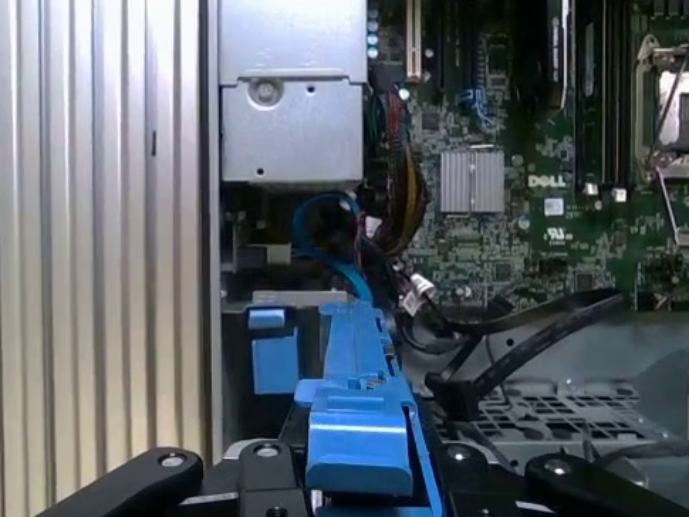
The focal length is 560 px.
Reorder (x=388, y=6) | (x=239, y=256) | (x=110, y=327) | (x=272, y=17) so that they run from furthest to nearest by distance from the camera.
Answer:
(x=110, y=327)
(x=388, y=6)
(x=239, y=256)
(x=272, y=17)

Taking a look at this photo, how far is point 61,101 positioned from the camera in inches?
15.63

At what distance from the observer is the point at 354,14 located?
0.798 feet

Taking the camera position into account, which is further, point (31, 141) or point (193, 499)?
point (31, 141)

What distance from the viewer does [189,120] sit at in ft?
1.327

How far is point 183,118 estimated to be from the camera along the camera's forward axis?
40.4cm

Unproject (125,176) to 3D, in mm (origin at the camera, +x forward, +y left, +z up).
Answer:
(406, 163, 61)

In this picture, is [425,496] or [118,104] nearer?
[425,496]

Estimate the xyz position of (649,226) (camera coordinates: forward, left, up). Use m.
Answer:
(0.406, -0.214, 0.023)

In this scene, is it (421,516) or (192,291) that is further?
(192,291)

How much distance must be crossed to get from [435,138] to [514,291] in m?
0.122

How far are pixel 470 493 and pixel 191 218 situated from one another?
344 millimetres

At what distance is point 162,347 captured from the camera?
411 mm

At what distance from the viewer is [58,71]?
0.396 m

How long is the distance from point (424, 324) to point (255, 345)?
177 mm

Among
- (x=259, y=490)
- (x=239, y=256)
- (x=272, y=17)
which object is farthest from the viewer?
(x=239, y=256)

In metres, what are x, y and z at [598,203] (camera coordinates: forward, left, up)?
(0.395, -0.174, 0.038)

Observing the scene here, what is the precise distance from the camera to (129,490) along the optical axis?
0.096 meters

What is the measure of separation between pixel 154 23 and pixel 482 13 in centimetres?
23.5

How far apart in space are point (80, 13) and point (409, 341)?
1.111 ft

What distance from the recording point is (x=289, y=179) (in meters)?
0.246

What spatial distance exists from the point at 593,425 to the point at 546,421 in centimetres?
2.7

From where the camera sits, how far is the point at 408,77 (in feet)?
1.236
